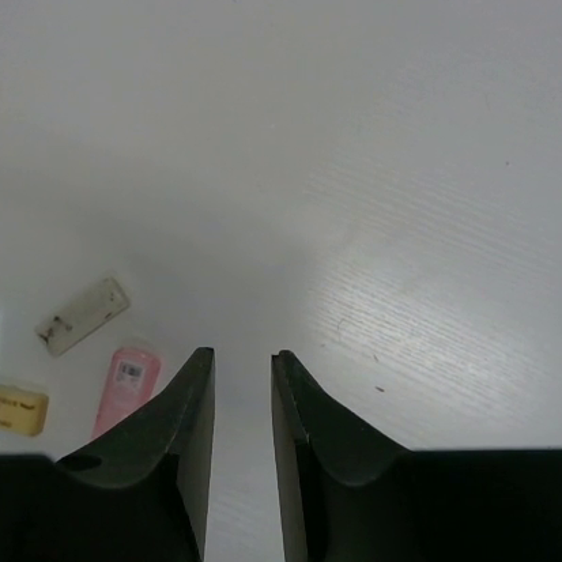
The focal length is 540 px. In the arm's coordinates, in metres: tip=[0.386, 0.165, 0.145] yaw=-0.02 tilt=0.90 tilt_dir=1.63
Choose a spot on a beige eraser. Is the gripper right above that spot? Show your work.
Beige eraser: pixel (14, 408)
Where the gripper would land: (271, 331)
Gap right in the image: about -0.147 m
Gap up in the image: about -0.044 m
Image right, in the arm's axes = (cos(yaw), sin(yaw)) = (cos(-0.02), sin(-0.02)) = (1.000, -0.020)
Image up, in the arm's axes = (-sin(yaw), cos(yaw)) = (0.020, 1.000)
Move = gap right * image right + gap up * image up = -0.147 * (1.000, -0.020) + (-0.044) * (0.020, 1.000) = (-0.148, -0.041) m
New position = tip + move = (0.386, 0.165) + (-0.148, -0.041) = (0.238, 0.124) m
Length of the move = sqrt((-0.148)^2 + (-0.041)^2) = 0.154 m
Lined up (within 0.02 m)? 0.154 >= 0.02, so no
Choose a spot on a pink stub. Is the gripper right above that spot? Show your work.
Pink stub: pixel (135, 368)
Where the gripper would land: (271, 331)
Gap right in the image: about -0.076 m
Gap up in the image: about -0.020 m
Image right, in the arm's axes = (cos(yaw), sin(yaw)) = (cos(-0.02), sin(-0.02)) = (1.000, -0.020)
Image up, in the arm's axes = (-sin(yaw), cos(yaw)) = (0.020, 1.000)
Move = gap right * image right + gap up * image up = -0.076 * (1.000, -0.020) + (-0.020) * (0.020, 1.000) = (-0.076, -0.018) m
New position = tip + move = (0.386, 0.165) + (-0.076, -0.018) = (0.310, 0.147) m
Length of the move = sqrt((-0.076)^2 + (-0.018)^2) = 0.078 m
Lined up (within 0.02 m)? 0.078 >= 0.02, so no
